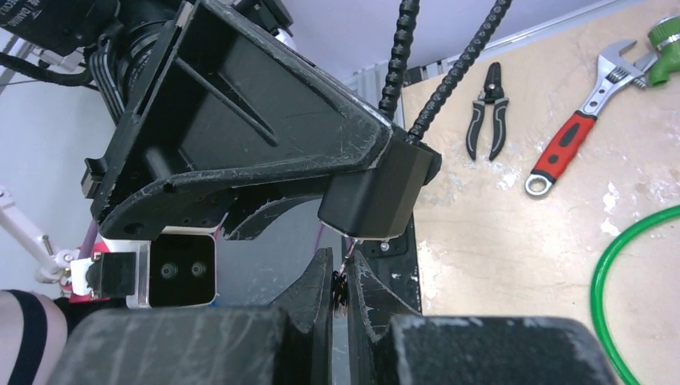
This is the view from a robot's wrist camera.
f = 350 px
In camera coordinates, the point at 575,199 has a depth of 0.454 m.
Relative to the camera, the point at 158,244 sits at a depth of 0.182 m.
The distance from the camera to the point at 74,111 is 2.294 m.
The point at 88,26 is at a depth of 0.162 m.
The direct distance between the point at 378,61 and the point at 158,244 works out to 0.626 m.
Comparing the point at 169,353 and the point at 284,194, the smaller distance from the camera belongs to the point at 169,353.
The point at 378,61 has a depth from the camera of 0.705 m.
